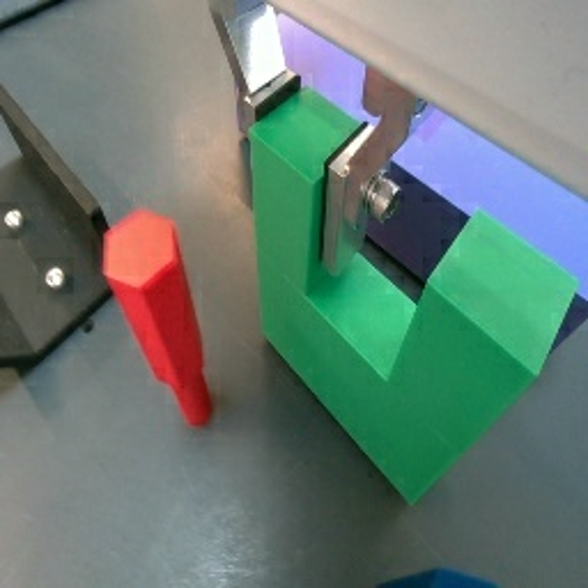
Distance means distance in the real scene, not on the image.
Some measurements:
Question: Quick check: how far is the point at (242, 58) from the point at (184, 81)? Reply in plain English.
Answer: About 21.4 centimeters, straight-line.

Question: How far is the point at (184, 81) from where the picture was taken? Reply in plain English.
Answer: Estimated at 30.7 centimeters.

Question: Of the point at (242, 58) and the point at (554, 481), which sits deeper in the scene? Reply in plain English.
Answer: I think the point at (554, 481).

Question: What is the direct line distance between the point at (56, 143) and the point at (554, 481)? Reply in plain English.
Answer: My estimate is 35.8 centimeters.

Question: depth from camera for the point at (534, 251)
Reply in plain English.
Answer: About 10.3 centimeters from the camera.

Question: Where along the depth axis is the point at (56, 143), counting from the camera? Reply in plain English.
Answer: Close to 26.9 centimeters.

